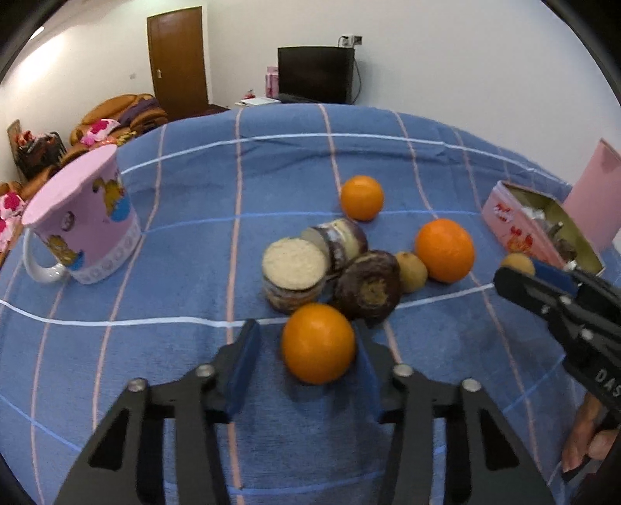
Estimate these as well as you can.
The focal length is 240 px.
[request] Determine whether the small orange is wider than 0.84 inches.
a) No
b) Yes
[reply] b)
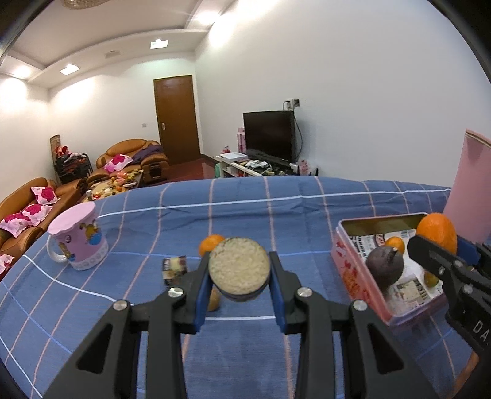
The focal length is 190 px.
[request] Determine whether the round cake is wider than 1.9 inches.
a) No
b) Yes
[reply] a)
